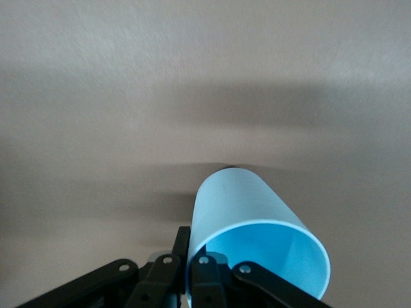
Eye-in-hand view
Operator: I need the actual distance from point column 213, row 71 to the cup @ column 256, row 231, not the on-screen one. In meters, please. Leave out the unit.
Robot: 0.131
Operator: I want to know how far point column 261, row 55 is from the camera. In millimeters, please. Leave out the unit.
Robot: 175
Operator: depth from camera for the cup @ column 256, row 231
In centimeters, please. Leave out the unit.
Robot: 20.4
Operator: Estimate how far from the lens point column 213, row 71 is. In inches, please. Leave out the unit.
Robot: 7.0
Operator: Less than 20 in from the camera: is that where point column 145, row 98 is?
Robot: yes
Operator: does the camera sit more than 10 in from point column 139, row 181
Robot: no
